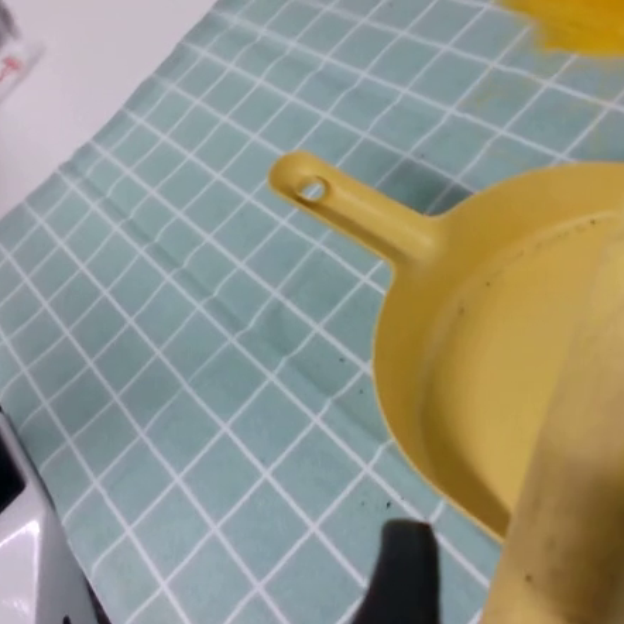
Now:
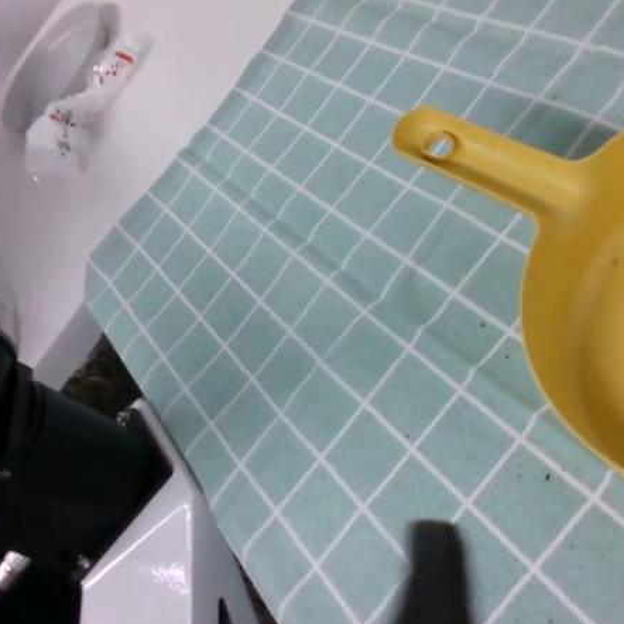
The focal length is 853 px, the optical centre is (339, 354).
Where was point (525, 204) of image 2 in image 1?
[386, 251]
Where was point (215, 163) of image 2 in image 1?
[95, 180]
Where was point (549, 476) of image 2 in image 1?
[390, 504]
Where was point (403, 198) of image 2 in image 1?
[277, 233]
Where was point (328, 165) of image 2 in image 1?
[208, 195]
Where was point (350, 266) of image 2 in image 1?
[222, 294]
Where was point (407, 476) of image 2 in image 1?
[259, 499]
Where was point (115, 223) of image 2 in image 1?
out of view
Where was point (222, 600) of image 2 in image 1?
[67, 618]
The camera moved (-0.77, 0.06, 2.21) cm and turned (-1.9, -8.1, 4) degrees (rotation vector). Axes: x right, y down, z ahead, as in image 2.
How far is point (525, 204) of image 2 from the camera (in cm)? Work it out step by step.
In image 1: (386, 251)
Lens distortion: small
Corrected for the turn = (386, 251) rotated by (1.9, 8.1, -4) degrees = (501, 213)
Parallax in x = 501 - 525 = -24 px
Pixels from centre = 501 - 339 = 162 px
Depth = (focal length × move right - pixels from centre × move ahead) / parallax = (853 × (-0.77) - 162 × 2.21) / (-24) = (-656.81 - 358.02) / (-24) = -1014.83 / (-24) = 42.3 cm
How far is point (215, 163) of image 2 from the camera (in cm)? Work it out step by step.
In image 1: (95, 180)
Lens distortion: small
Corrected for the turn = (95, 180) rotated by (1.9, 8.1, -4) degrees = (208, 169)
Parallax in x = 208 - 215 = -7 px, too small to triangulate
Estimated depth ≈ 71.5 cm
